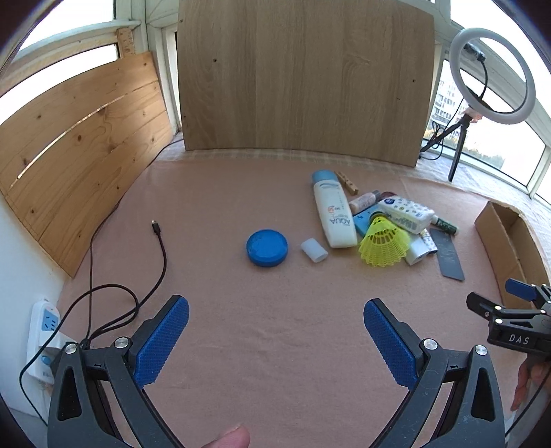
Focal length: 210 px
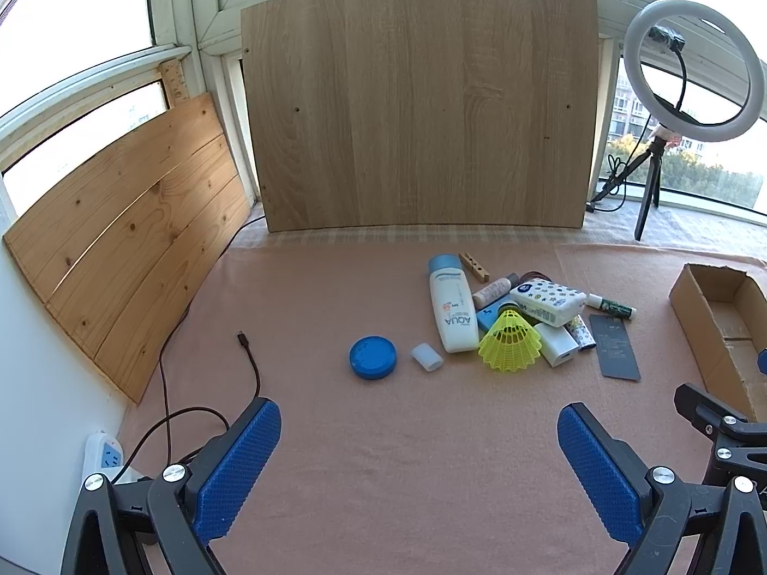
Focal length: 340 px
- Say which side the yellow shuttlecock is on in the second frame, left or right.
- right
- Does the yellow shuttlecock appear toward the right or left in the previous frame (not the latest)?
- right
